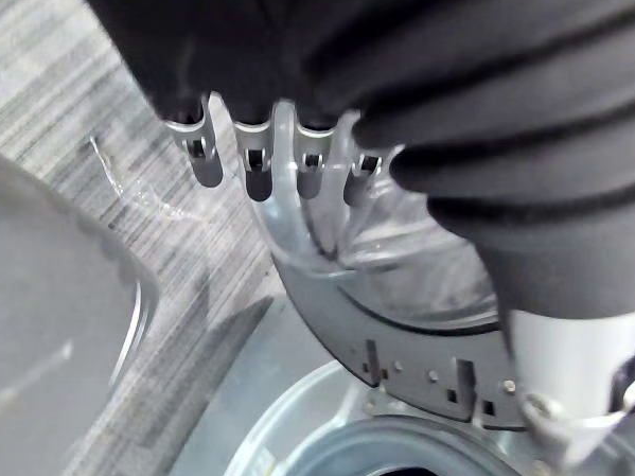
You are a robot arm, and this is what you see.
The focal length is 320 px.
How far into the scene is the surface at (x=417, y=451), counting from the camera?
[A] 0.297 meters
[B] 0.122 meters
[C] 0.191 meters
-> A
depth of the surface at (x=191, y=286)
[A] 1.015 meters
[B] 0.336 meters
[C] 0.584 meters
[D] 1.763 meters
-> C
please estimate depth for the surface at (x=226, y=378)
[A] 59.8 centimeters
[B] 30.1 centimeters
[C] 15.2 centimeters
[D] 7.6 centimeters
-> A
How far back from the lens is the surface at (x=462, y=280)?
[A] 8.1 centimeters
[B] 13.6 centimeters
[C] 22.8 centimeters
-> C
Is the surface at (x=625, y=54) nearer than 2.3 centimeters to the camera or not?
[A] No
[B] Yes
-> A
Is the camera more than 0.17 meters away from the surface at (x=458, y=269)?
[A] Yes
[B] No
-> A
